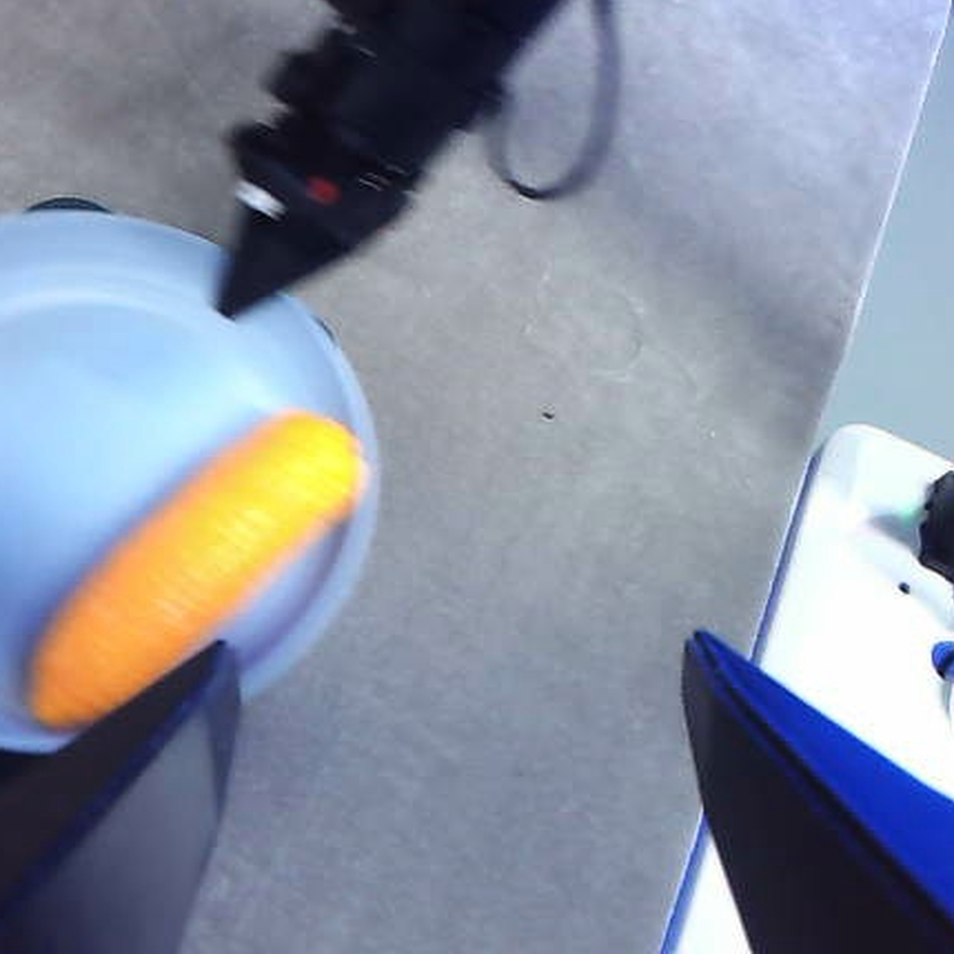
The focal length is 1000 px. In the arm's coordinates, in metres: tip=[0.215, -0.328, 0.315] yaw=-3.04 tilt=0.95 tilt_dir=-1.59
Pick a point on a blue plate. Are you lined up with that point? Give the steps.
Blue plate: at (12, 387)
Going straight down, the gripper lands at: (347, 947)
Gap right in the image ≈ -0.142 m
Gap up in the image ≈ 0.182 m
Image right, in the arm's axes = (cos(yaw), sin(yaw)) = (cos(-3.04), sin(-3.04)) = (-0.995, -0.101)
Image up, in the arm's axes = (-sin(yaw), cos(yaw)) = (0.101, -0.995)
Move = gap right · image right + gap up · image up = -0.142 · (-0.995, -0.101) + 0.182 · (0.101, -0.995) = (0.160, -0.167) m
Target = tip + move = (0.215, -0.328) + (0.160, -0.167) = (0.375, -0.495) m
Length of the move = √(0.160² + (-0.167)²) = 0.231 m
Lined up (within 0.02 m)? 0.231 ≥ 0.02, so no
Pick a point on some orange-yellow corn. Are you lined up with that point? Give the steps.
Orange-yellow corn: at (267, 498)
Going straight down, the gripper lands at: (347, 947)
Gap right in the image ≈ -0.042 m
Gap up in the image ≈ 0.140 m
Image right, in the arm's axes = (cos(yaw), sin(yaw)) = (cos(-3.04), sin(-3.04)) = (-0.995, -0.101)
Image up, in the arm's axes = (-sin(yaw), cos(yaw)) = (0.101, -0.995)
Move = gap right · image right + gap up · image up = -0.042 · (-0.995, -0.101) + 0.140 · (0.101, -0.995) = (0.056, -0.135) m
Target = tip + move = (0.215, -0.328) + (0.056, -0.135) = (0.271, -0.463) m
Length of the move = √(0.056² + (-0.135)²) = 0.146 m
Lined up (within 0.02 m)? 0.146 ≥ 0.02, so no
